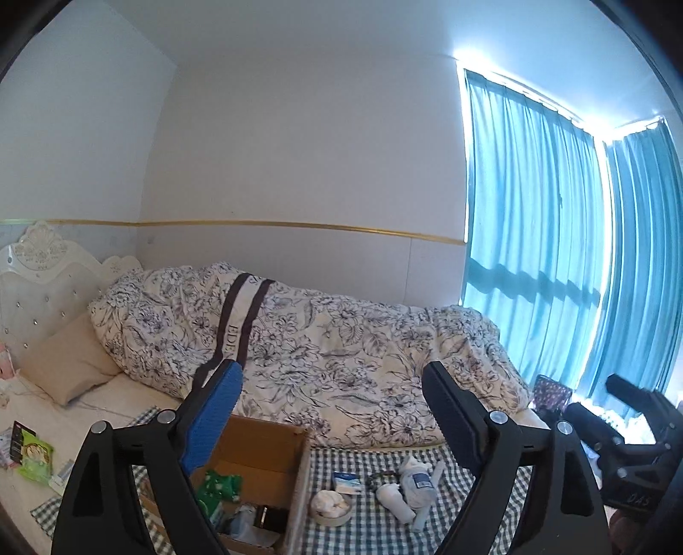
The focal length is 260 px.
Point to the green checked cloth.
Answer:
(376, 530)

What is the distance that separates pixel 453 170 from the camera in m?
1.267

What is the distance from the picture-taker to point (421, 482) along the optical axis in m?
0.396

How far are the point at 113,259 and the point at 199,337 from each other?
3.098 ft

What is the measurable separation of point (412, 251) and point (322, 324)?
0.705 meters

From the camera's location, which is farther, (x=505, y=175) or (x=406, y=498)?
(x=505, y=175)

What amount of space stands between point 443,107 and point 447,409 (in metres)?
1.741

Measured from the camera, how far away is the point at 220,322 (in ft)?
2.883

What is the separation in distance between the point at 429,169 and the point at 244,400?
140.0cm

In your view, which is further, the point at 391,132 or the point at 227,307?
the point at 391,132

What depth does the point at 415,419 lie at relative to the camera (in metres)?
0.603

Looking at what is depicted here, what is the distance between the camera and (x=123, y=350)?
0.676 m

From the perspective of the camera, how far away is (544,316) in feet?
4.625

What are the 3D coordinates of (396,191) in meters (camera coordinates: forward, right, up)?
(1.312, 0.354, 0.543)

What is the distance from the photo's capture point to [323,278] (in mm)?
1386

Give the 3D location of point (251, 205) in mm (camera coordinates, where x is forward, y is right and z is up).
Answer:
(1368, -442, 487)

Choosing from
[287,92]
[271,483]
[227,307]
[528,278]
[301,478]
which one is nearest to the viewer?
[301,478]

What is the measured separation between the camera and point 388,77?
119.4 cm

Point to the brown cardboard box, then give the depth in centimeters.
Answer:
(261, 448), 46.8 centimeters
